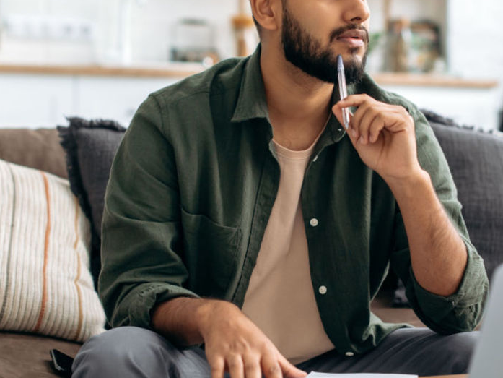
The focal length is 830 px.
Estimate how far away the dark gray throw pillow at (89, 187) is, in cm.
187.4
